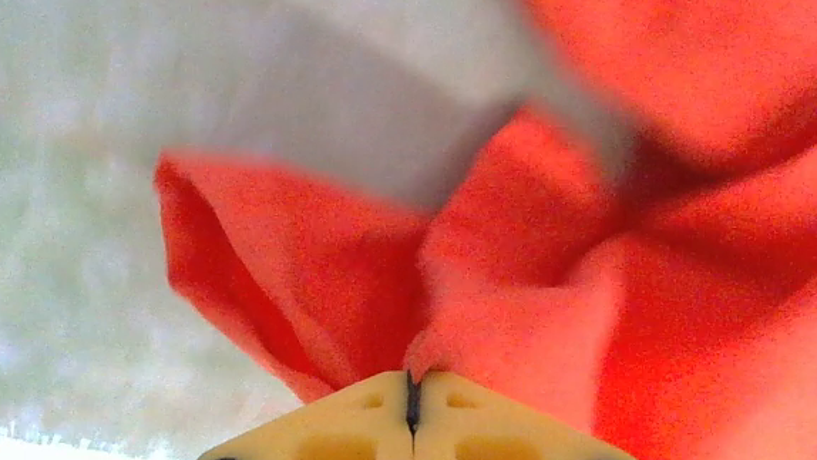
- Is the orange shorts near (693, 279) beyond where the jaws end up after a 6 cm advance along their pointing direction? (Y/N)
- Y.
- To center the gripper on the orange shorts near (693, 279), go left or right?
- Right.
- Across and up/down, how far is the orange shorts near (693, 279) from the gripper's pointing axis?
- Right: 9.3 cm; down: 4.3 cm.
